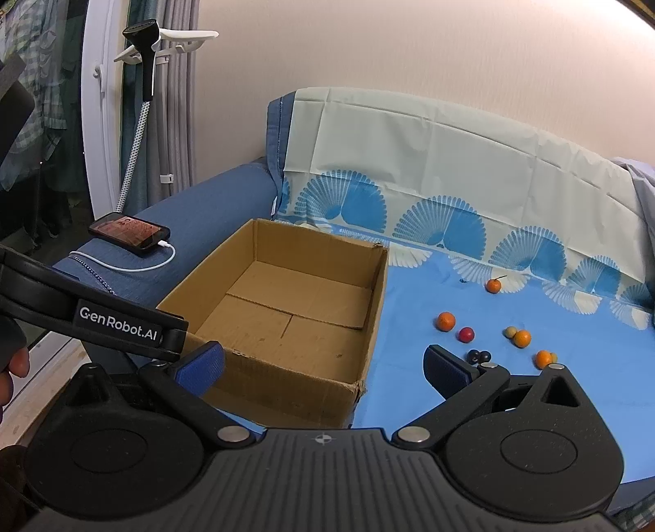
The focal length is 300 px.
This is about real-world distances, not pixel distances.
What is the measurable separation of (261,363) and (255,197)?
53.2cm

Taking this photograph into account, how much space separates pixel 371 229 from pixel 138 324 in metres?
0.792

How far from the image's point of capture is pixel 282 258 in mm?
647

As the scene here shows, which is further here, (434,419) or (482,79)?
(482,79)

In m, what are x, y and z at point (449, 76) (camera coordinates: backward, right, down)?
(-0.742, 0.381, -0.605)

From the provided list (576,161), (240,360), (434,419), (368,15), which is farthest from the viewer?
(368,15)

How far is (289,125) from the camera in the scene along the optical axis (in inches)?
32.09

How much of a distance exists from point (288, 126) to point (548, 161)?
77.5cm

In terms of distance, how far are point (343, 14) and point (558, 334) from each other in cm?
111.4

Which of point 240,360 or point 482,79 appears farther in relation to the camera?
point 482,79

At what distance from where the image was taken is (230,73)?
92.0 cm

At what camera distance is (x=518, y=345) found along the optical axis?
1.765ft

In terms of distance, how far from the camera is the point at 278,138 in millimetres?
834

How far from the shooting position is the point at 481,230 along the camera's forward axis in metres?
0.788

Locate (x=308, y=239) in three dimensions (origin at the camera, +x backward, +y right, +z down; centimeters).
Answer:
(-61.0, -3.3, -6.9)

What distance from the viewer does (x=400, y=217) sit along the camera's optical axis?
83.0 centimetres

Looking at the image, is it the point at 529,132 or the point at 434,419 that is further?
the point at 529,132

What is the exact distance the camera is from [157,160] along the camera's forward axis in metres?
0.862

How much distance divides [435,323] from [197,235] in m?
0.499

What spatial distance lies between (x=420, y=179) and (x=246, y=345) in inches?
24.53

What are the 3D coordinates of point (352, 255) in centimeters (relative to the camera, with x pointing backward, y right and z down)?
(-60.1, 5.3, -3.5)

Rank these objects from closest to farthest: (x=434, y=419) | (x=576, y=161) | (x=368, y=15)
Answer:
(x=434, y=419)
(x=576, y=161)
(x=368, y=15)

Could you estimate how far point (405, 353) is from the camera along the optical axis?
0.525 meters
